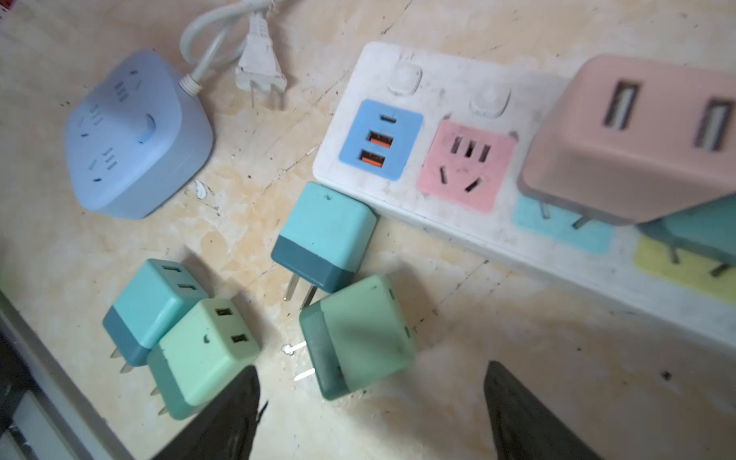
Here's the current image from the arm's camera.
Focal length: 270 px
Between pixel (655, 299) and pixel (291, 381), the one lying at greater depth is pixel (291, 381).
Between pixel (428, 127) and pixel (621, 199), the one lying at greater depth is pixel (428, 127).
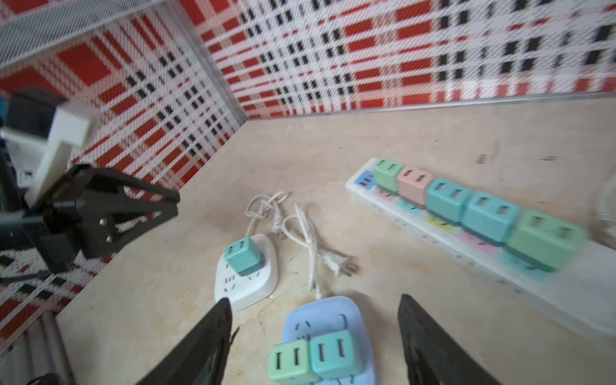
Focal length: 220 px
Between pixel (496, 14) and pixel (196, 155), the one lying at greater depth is pixel (196, 155).
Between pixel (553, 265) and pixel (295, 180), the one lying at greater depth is pixel (295, 180).
